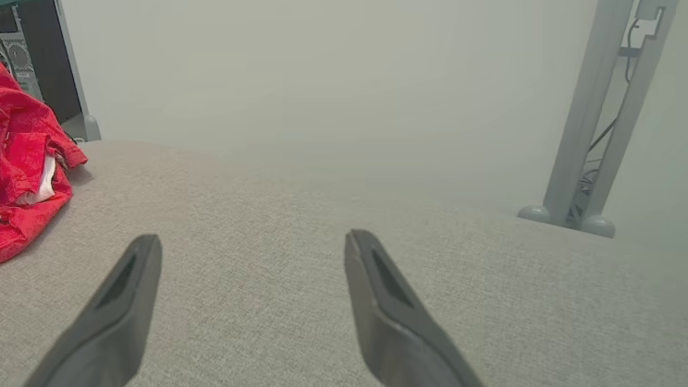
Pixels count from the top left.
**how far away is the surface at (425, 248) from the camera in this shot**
0.355 m

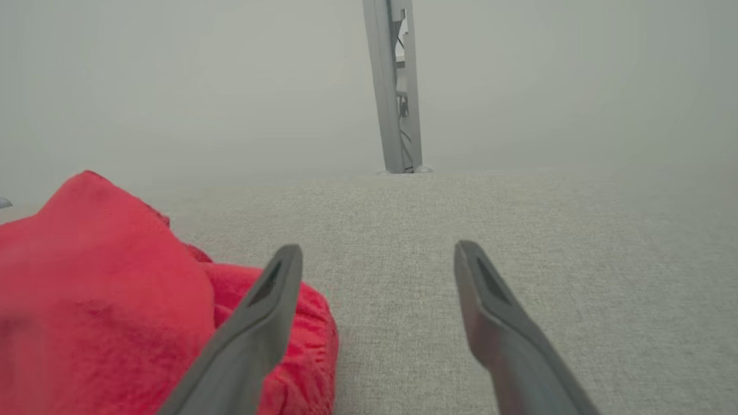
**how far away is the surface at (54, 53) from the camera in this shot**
0.697 m

